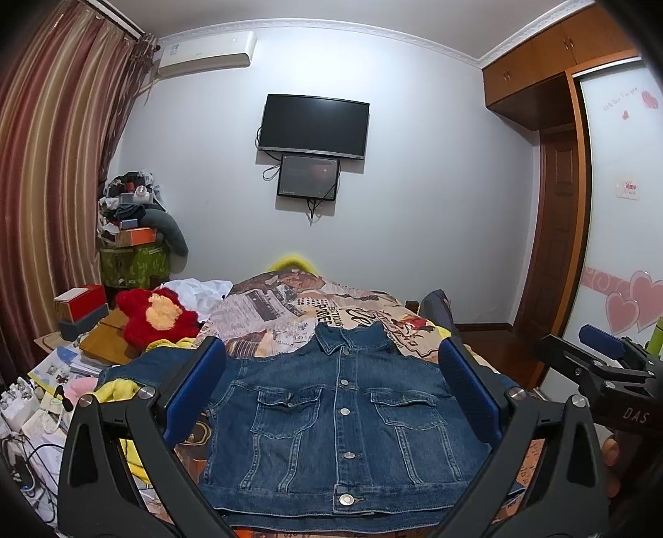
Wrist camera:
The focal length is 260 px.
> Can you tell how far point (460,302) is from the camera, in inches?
79.6 inches.
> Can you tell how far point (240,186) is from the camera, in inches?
66.7 inches.
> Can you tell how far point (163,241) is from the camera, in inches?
62.7 inches.
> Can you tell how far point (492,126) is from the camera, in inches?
66.3 inches.
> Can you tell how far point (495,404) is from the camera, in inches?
2.5 inches.
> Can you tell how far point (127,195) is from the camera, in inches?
51.2 inches.
